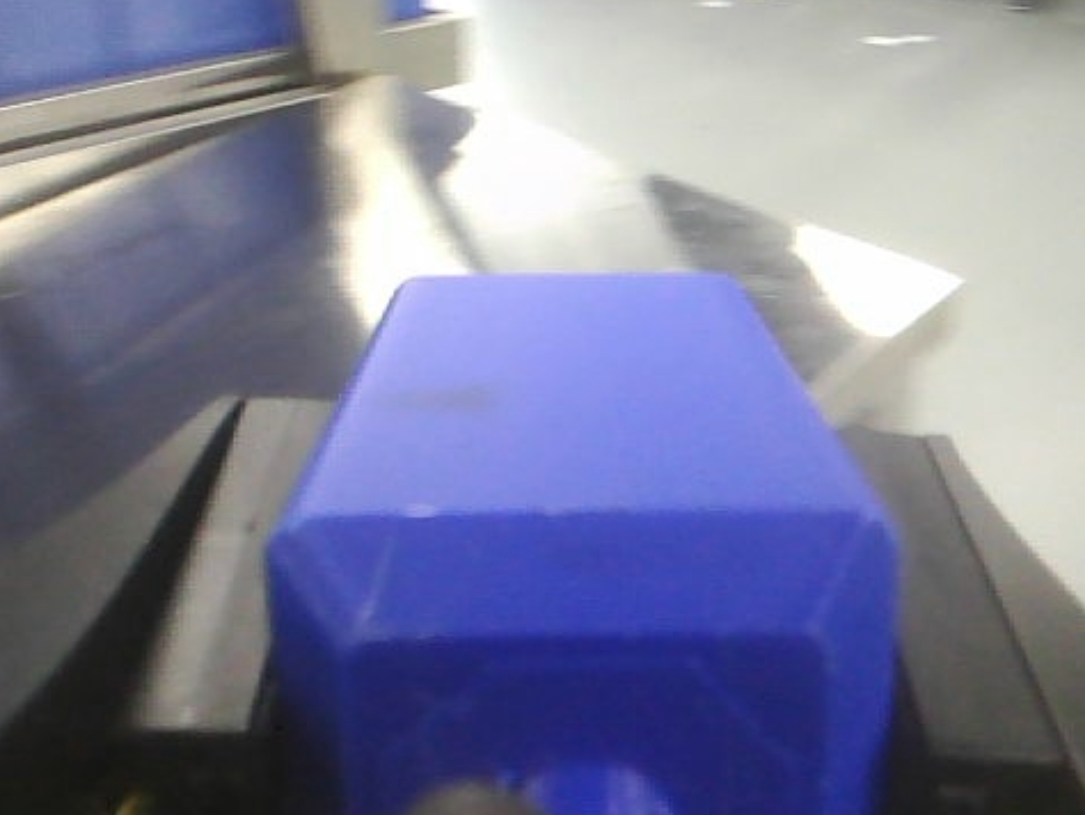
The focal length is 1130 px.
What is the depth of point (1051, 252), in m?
2.00
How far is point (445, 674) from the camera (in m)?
0.07
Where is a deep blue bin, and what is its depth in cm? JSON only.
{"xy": [584, 555], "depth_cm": 7.4}
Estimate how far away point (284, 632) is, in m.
0.08
